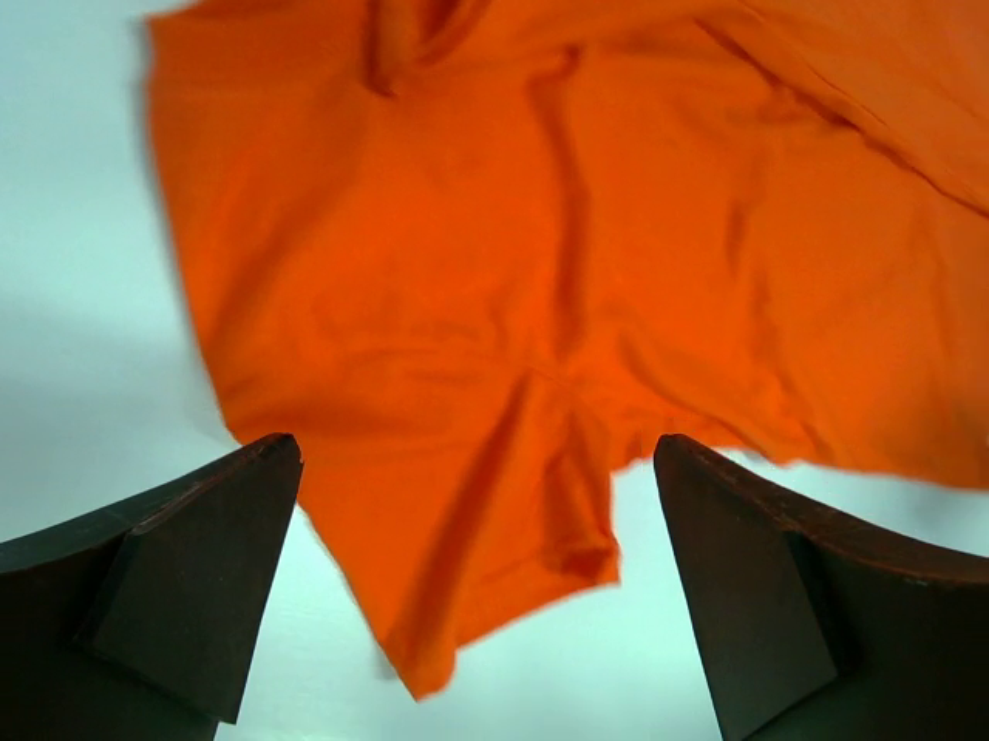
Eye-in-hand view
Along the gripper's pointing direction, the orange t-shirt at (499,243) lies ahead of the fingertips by 13.1 cm.
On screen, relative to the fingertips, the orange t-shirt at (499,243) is higher.
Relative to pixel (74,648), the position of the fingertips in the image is higher.
